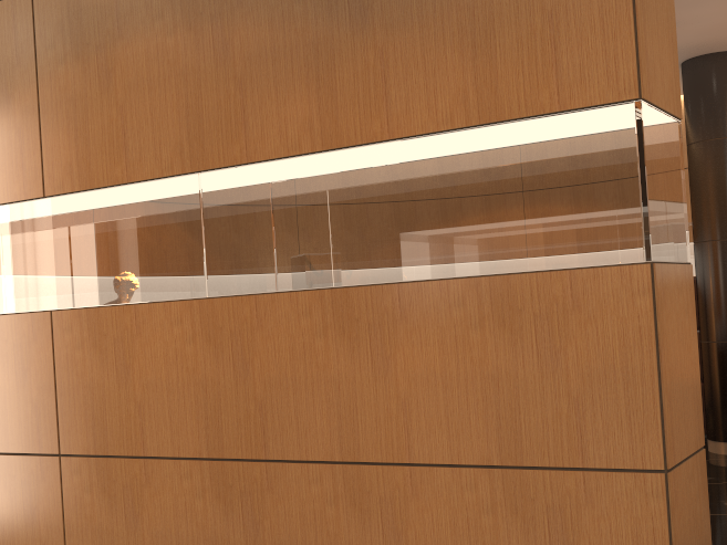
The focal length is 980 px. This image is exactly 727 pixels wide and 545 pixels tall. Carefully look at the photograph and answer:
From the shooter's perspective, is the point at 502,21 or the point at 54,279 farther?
the point at 54,279

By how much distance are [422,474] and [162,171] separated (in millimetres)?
1317

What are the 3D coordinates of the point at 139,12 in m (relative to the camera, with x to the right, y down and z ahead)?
(-0.74, -0.86, 3.29)

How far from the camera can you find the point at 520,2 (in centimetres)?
258

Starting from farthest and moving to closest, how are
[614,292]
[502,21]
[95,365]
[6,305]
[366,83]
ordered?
[6,305] > [95,365] > [366,83] > [502,21] > [614,292]

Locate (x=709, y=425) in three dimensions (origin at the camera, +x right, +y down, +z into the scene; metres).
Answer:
(2.91, 1.28, 8.13)

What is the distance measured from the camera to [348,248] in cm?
287

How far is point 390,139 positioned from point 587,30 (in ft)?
2.05

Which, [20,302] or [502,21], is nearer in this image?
[502,21]

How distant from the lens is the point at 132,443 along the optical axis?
3312 mm

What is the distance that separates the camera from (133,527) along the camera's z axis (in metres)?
3.31

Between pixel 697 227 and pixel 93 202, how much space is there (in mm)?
6051

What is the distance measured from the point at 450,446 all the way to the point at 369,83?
105cm

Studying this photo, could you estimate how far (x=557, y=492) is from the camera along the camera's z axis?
2521mm

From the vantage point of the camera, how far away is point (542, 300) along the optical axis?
2.54m

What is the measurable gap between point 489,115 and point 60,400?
6.15ft

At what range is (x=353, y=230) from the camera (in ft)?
9.36

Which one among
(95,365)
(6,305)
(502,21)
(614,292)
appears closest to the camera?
(614,292)

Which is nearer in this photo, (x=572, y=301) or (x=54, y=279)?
(x=572, y=301)

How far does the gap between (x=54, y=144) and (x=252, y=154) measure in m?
0.88

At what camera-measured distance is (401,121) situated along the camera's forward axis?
2766mm

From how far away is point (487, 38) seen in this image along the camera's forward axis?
8.62 ft

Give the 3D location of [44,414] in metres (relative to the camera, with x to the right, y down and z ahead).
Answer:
(-1.14, 0.51, 3.54)
